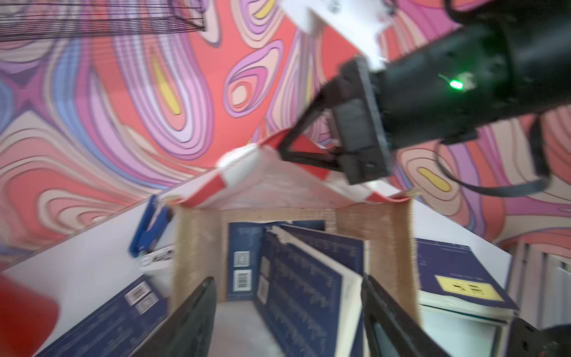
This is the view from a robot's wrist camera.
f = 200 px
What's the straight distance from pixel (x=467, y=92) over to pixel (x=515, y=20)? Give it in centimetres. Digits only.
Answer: 3.6
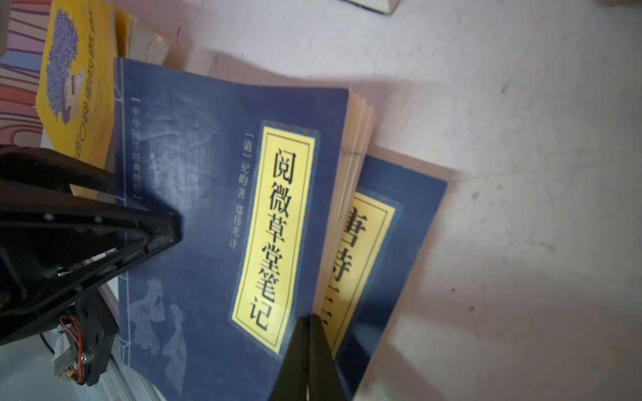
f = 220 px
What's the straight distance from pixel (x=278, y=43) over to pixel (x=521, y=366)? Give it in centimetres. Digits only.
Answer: 16.8
